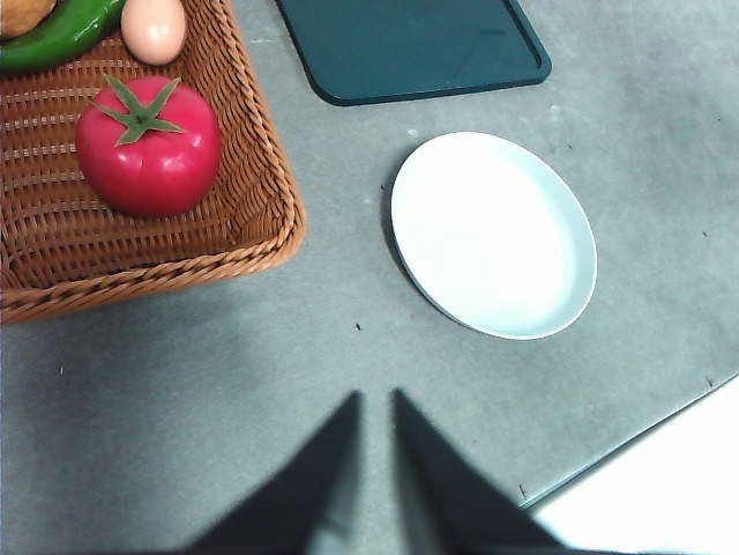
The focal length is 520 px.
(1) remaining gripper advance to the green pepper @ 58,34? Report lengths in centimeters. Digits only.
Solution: 27.3
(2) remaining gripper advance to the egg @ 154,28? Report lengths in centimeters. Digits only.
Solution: 29.0
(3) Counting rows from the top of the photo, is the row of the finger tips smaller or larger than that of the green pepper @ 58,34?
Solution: larger
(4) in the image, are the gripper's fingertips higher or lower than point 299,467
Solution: higher
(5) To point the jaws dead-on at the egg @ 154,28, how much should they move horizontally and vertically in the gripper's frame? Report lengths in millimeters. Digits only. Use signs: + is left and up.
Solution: [153, 105]
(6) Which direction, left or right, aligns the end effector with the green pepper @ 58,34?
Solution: left
